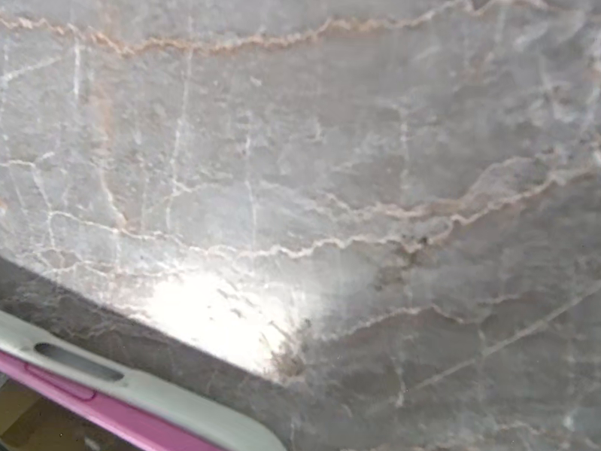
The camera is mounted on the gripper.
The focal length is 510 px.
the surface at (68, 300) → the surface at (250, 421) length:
5.0 centimetres.
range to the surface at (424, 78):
8.3 centimetres.
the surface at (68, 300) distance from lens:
11.6 centimetres.
